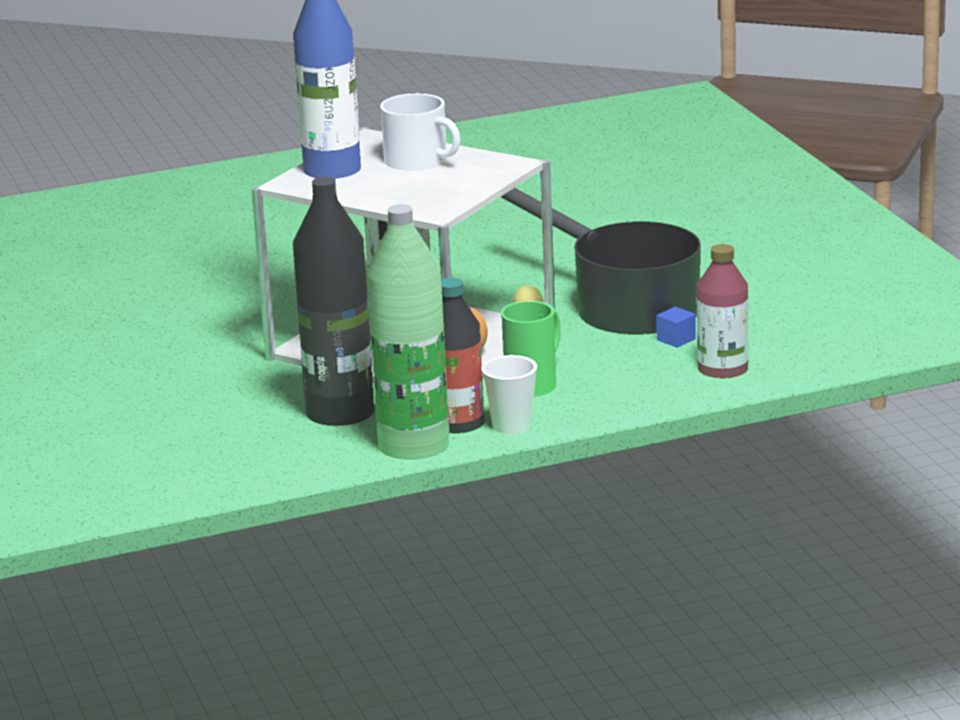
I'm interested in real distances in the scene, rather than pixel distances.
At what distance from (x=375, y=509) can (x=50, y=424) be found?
3.875ft

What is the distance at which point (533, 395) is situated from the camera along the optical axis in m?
3.322

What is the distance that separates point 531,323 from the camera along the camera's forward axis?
11.070 feet

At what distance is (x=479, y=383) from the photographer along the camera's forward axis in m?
3.322

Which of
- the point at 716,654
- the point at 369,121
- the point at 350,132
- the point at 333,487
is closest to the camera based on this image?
the point at 333,487

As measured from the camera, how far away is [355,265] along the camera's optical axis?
3290 mm

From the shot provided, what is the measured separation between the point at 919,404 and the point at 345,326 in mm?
1756

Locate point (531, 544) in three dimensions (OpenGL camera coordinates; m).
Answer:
(0.084, -0.300, -4.382)

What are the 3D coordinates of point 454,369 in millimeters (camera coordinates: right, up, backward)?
(-31, -12, -3295)

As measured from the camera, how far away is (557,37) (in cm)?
653.7

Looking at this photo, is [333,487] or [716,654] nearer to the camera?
[333,487]

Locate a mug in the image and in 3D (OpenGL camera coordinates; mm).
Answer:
[416,132], at (-82, 293, -3465)

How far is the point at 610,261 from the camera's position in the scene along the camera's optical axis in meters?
3.698

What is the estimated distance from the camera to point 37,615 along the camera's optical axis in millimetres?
4243

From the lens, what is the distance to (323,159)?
346.1 cm

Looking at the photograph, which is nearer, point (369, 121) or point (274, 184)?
point (274, 184)

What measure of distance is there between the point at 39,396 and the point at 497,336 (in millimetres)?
604

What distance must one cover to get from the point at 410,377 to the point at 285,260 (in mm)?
682
